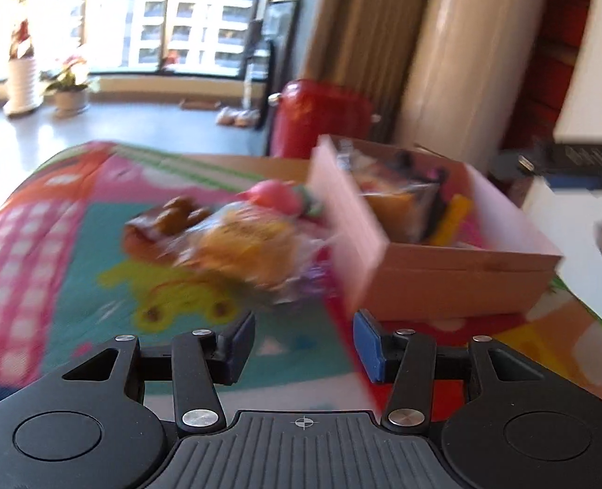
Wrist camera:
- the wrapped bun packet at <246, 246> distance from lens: 9 in
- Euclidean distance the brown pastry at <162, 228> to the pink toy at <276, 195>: 4 in
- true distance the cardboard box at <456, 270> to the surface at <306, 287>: 4 in
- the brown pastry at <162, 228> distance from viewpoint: 11 in
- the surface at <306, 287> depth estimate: 10 in
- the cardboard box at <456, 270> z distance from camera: 9 in
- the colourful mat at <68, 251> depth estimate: 9 in
